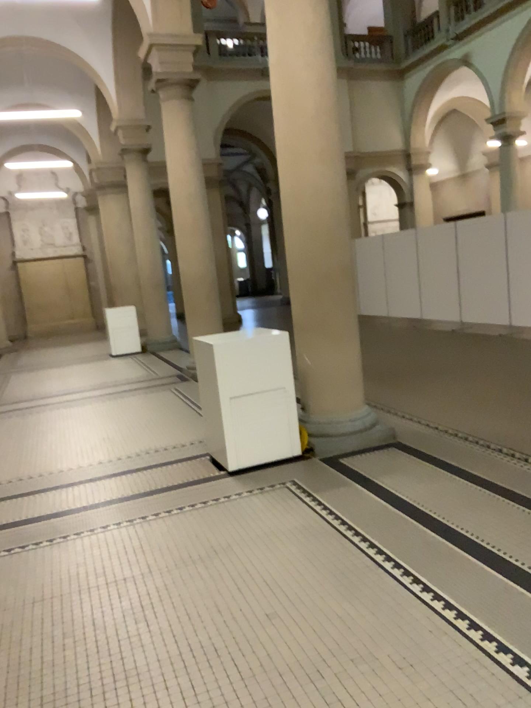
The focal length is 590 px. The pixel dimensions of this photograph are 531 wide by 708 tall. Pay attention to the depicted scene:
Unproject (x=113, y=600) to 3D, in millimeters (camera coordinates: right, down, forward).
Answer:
(-732, 1186, 2828)

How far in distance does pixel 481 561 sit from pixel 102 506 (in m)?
2.47

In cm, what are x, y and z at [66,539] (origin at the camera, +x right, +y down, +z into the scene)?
(-121, 114, 359)

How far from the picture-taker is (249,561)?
3.05m

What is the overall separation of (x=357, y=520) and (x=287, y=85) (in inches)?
124

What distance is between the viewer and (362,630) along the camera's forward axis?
7.81 feet

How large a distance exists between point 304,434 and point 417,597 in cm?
223

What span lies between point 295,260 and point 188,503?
1.99 m

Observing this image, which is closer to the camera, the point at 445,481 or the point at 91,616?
the point at 91,616

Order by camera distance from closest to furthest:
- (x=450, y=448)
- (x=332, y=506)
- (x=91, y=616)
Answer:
(x=91, y=616), (x=332, y=506), (x=450, y=448)

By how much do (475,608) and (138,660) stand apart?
1.38 metres

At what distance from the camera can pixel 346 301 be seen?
472 centimetres

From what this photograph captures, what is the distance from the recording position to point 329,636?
7.76ft

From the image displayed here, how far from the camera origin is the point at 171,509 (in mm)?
3869

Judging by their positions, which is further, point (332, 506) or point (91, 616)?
point (332, 506)

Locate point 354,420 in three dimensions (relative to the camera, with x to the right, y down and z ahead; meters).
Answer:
(0.71, 0.55, 4.79)

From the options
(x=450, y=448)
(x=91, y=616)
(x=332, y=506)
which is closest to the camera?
(x=91, y=616)

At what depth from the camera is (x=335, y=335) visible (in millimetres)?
4680

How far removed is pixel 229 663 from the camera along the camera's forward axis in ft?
7.43

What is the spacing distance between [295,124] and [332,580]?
324 centimetres

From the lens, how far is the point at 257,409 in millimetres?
4441

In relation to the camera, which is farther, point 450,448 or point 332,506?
point 450,448

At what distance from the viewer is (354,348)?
4.80 metres
